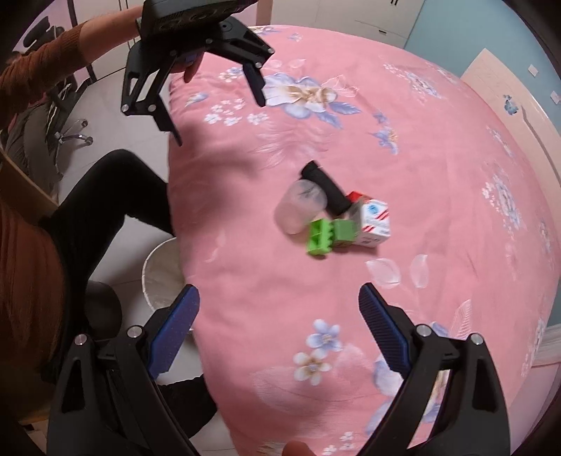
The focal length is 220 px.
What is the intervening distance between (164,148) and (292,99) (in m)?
0.890

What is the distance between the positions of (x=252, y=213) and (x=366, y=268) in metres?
0.170

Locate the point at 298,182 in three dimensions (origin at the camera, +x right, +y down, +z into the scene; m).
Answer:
(0.024, -0.055, 0.245)

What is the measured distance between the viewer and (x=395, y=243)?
297 millimetres

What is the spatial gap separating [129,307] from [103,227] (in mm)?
471

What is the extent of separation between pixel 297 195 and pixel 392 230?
0.586ft

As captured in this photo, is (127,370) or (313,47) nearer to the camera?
(127,370)

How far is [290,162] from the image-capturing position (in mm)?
329

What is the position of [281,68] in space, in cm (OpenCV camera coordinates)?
(1.0, -43.4, 46.3)

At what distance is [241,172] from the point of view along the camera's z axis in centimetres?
29.7

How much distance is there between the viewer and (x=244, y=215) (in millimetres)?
268

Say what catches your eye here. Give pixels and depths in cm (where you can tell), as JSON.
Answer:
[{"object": "headboard", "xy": [505, 91]}, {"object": "white trash bin", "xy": [160, 276], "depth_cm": 55.5}]

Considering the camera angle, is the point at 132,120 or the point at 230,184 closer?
the point at 230,184

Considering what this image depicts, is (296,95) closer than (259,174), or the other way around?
(259,174)

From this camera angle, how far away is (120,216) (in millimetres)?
433

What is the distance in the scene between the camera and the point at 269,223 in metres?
0.272

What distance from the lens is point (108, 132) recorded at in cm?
101.2

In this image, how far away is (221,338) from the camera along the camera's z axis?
8.52 inches
